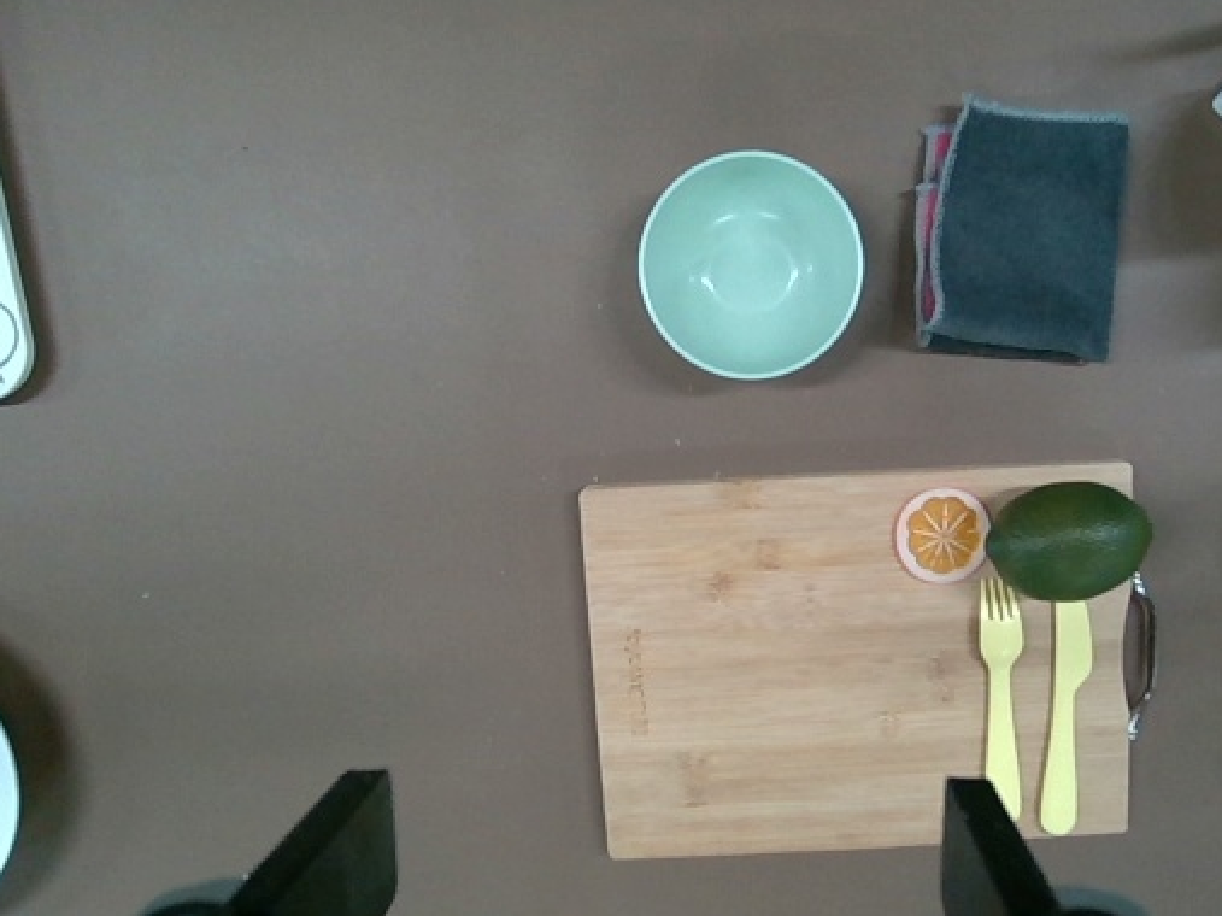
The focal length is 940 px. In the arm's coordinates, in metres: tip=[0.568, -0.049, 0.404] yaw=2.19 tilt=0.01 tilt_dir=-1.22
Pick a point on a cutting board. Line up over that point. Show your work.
Cutting board: at (789, 690)
Going straight down, the gripper lands at: (722, 485)
Offset right in the picture ≈ 0.039 m
Offset up in the picture ≈ -0.128 m
Picture right, in the arm's axes = (cos(yaw), sin(yaw)) = (cos(2.19), sin(2.19)) = (-0.580, 0.814)
Picture up, in the arm's axes = (-sin(yaw), cos(yaw)) = (-0.814, -0.580)
Move = offset right × picture right + offset up × picture up = 0.039 × (-0.580, 0.814) + (-0.128) × (-0.814, -0.580) = (0.082, 0.106) m
Target = tip + move = (0.568, -0.049) + (0.082, 0.106) = (0.650, 0.057) m
Distance to move = √(0.082² + 0.106²) = 0.134 m
Lined up before moving (within 0.02 m)? 0.134 ≥ 0.02, so no
